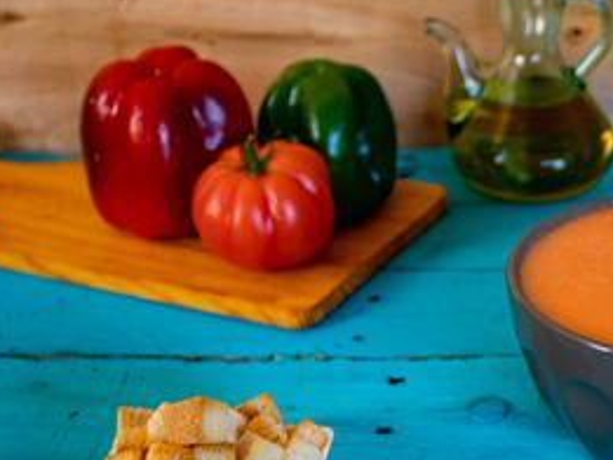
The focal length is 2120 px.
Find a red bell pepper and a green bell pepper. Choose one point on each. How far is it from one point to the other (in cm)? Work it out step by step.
Red bell pepper: pixel (158, 137), depth: about 112.9 cm
Green bell pepper: pixel (337, 130), depth: about 114.5 cm
Difference in the image plane: about 9.4 cm
Depth difference = 114.5 - 112.9 = 1.6 cm
Distance = sqrt(difference in the image plane^2 + depth difference^2) = sqrt(9.4^2 + 1.6^2) = 9.5 cm
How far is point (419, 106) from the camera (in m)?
1.302
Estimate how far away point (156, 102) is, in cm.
112.8
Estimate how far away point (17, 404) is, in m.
0.984
